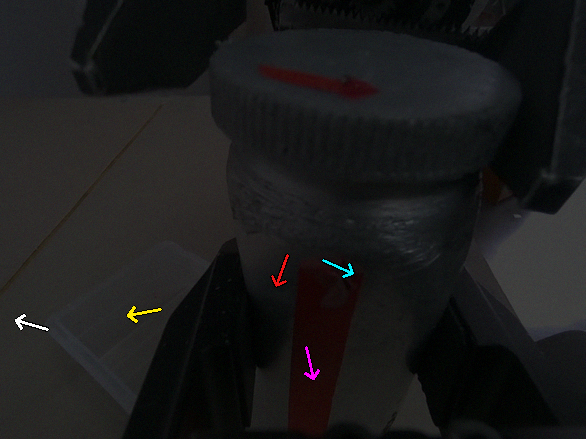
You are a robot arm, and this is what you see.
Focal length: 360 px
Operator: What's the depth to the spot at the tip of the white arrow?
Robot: 254 mm
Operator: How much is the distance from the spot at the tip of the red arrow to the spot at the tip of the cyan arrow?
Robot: 13 mm
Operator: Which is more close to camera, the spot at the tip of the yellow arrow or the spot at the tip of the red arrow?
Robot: The spot at the tip of the red arrow
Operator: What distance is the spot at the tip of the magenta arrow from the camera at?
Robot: 69 mm
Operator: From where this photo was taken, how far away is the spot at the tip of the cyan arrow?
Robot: 55 mm
